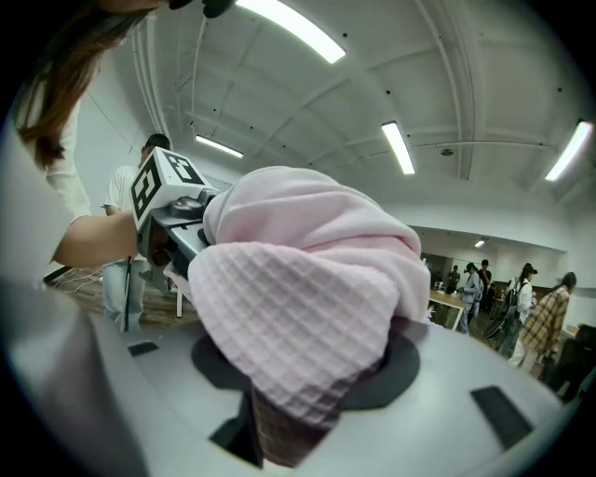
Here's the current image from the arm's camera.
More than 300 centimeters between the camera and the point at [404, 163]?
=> no
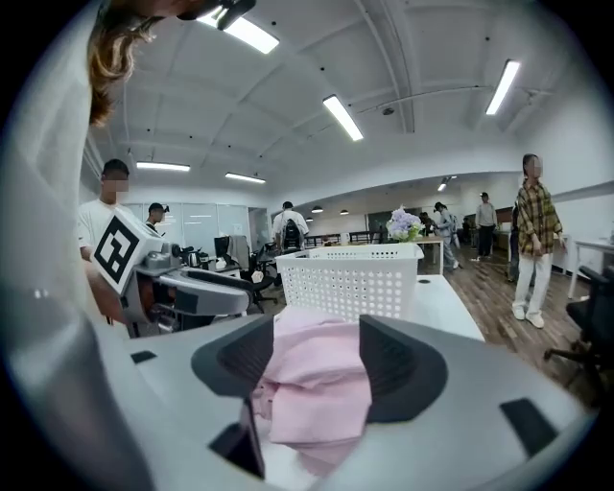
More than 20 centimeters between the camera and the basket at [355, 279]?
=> yes
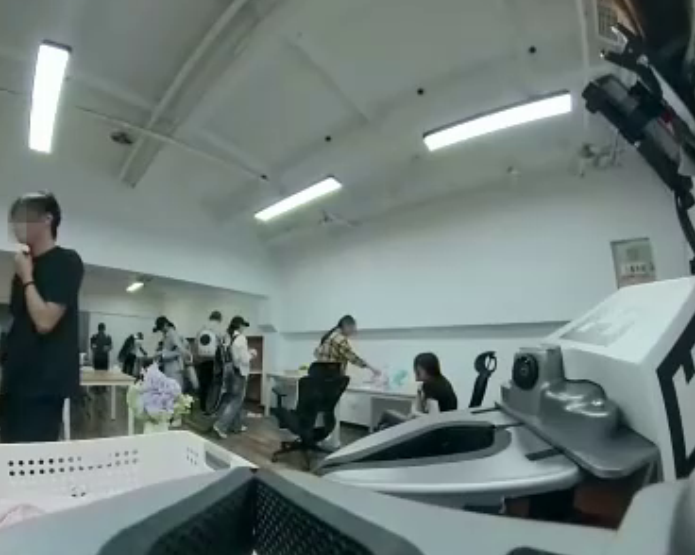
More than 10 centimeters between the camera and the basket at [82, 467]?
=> yes
